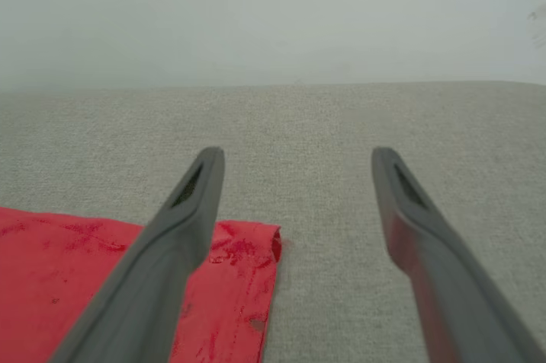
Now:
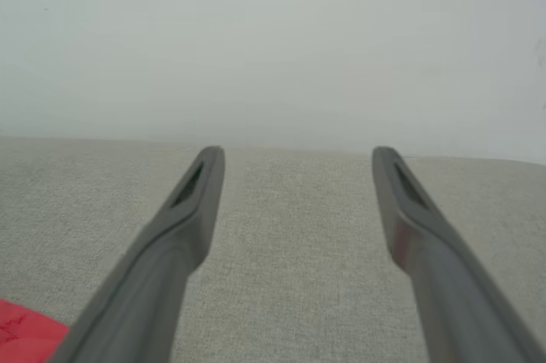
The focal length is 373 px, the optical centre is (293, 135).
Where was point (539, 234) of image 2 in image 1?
[538, 168]
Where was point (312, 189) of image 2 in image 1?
[260, 134]
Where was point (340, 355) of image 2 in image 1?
[295, 361]
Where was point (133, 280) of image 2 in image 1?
on the gripper
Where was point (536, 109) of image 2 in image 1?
[520, 20]
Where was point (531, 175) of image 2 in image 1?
[520, 96]
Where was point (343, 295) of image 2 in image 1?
[298, 274]
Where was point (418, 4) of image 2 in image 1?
out of view
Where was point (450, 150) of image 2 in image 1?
[424, 74]
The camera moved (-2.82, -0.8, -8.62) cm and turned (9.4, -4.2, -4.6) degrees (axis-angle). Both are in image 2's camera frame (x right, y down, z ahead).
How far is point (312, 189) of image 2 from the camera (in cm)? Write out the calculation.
Same point in image 1: (260, 134)
Lens distortion: small
Without the rotation = (260, 134) rotated by (-9.4, 4.2, 4.6) degrees = (285, 194)
Disparity in x = 285 - 312 = -27 px
Pixels from centre = 285 - 293 = -8 px
Depth = (focal length · move right - pixels from centre · move ahead) / disparity = (373 · (-2.82) - (-8) · (-8.62)) / (-27) = (-1051.86 - 68.96) / (-27) = -1120.82 / (-27) = 41.5 cm
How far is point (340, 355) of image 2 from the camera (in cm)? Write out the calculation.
Same point in image 1: (295, 361)
Lens distortion: small
Without the rotation = (295, 361) rotated by (-9.4, 4.2, 4.6) degrees = (301, 456)
Disparity in y = 456 - 355 = 101 px
Pixels from centre = 456 - 135 = 321 px
Depth = (focal length · move down - pixels from centre · move ahead) / disparity = (373 · (-0.8) - 321 · (-8.62)) / 101 = (-298.4 - (-2767.02)) / 101 = 2468.62 / 101 = 24.4 cm
